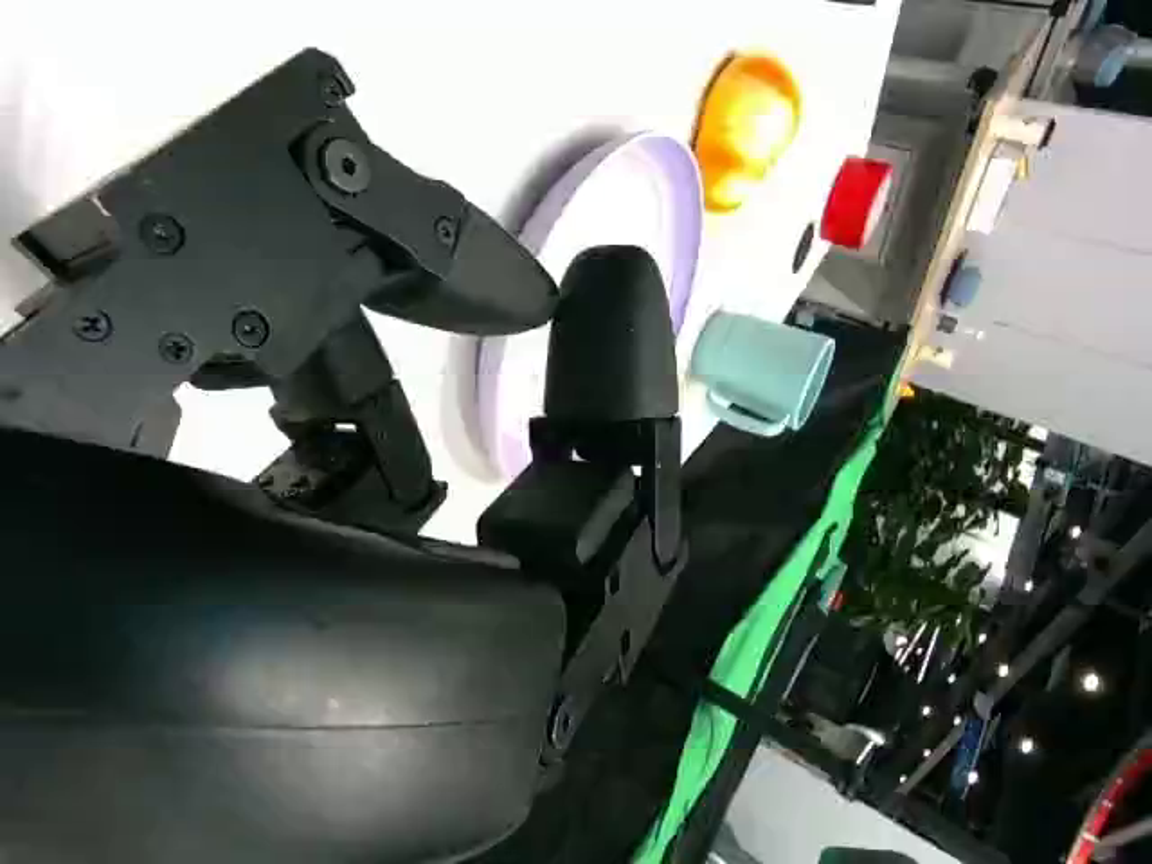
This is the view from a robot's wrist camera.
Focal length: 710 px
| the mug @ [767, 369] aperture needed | 4.2 in. |
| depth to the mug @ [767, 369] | 21.0 in. |
